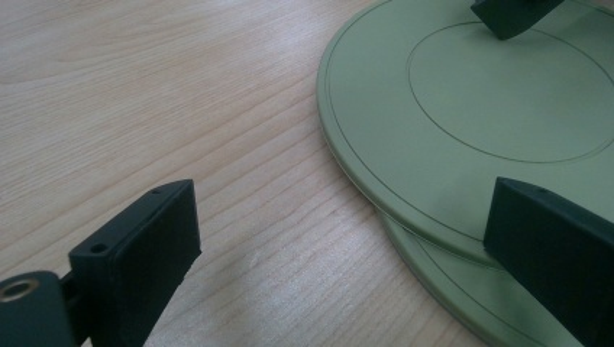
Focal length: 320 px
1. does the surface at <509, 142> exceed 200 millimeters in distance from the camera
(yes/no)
no
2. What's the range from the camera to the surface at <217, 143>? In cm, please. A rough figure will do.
Its depth is about 14 centimeters.
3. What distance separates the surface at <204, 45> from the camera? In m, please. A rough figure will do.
I'd say 0.18 meters.
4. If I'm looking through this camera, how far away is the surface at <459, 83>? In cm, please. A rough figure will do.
Depth: 13 centimeters.
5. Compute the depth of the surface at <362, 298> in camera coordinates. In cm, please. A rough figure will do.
Maybe 11 centimeters.
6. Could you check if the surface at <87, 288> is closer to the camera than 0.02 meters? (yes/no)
no
